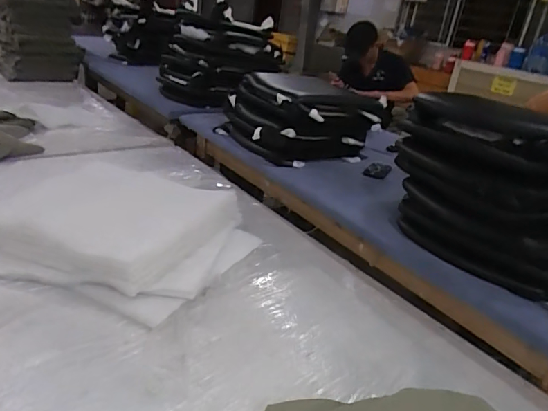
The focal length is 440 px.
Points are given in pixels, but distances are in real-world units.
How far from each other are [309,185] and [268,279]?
1.447 feet

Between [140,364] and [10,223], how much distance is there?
0.564m

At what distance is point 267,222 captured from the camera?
150.6cm

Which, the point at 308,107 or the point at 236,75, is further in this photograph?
the point at 236,75

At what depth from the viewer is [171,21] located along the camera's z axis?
103.80 inches

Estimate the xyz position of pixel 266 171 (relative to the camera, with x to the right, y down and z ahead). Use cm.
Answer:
(-3.1, -13.0, 165.9)

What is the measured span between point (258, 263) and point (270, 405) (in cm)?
48.9

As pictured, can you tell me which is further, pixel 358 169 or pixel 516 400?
pixel 358 169

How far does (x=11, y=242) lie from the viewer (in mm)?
1091

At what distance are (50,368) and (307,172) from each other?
1.045m

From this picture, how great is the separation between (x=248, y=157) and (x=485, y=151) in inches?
36.78

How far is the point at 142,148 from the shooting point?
1962 mm

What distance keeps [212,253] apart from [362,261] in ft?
1.555

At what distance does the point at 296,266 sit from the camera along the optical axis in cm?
125.6

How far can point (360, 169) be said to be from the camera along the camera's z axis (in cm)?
171.9

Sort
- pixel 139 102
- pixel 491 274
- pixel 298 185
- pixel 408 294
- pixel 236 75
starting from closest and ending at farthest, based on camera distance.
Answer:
pixel 491 274 → pixel 408 294 → pixel 298 185 → pixel 236 75 → pixel 139 102

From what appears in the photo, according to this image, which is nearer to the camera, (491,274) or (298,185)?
(491,274)

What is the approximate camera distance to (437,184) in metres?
1.152

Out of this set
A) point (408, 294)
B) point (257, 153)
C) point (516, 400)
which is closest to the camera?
point (516, 400)

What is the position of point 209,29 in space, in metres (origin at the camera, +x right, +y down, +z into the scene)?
(-0.304, -0.832, 2.060)

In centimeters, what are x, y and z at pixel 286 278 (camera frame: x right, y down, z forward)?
(3.3, 20.1, 119.9)

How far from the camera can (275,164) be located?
1.632 meters

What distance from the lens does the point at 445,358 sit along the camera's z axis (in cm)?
96.4
